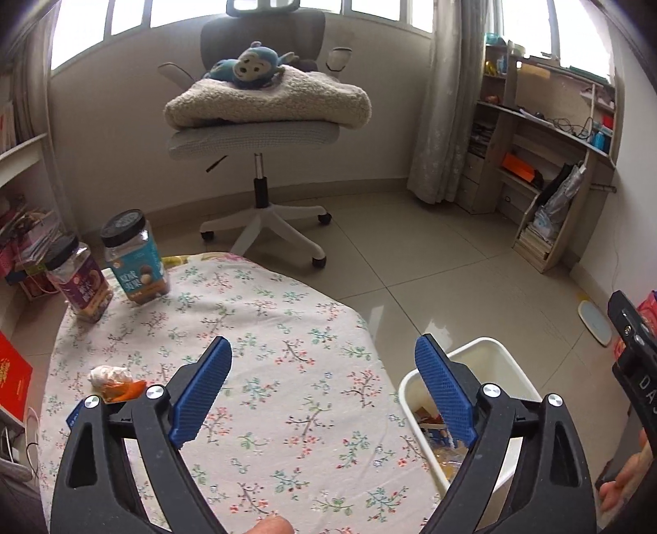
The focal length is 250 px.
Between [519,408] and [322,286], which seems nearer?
[519,408]

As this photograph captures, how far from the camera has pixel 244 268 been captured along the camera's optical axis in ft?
1.65

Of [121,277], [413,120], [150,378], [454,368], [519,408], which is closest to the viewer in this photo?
[519,408]

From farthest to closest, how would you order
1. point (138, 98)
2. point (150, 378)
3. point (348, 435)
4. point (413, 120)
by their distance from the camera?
point (413, 120)
point (138, 98)
point (150, 378)
point (348, 435)

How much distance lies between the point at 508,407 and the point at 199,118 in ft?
2.41

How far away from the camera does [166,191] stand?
1065 millimetres

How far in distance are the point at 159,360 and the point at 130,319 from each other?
120mm

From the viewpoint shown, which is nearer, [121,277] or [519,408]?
[519,408]

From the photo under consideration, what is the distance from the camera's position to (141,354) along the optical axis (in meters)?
0.31

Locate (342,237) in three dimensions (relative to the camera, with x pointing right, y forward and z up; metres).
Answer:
(0.059, 1.078, 0.124)

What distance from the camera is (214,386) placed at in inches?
3.45

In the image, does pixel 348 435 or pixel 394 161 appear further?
pixel 394 161

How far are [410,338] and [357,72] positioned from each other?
1.27 metres

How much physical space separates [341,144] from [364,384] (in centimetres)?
127.0

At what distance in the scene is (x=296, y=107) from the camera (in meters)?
0.52

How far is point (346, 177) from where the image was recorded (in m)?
1.40

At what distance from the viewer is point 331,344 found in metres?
0.36

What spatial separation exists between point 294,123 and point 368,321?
1.915ft

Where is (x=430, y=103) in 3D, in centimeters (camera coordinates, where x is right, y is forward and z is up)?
(54.4, 105.9, 86.7)

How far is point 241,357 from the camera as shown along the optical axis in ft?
1.10

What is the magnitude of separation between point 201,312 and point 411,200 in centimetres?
136.6

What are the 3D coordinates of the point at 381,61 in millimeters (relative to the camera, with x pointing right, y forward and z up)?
(292, 1011, 1105)

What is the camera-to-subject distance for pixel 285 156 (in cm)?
121.6
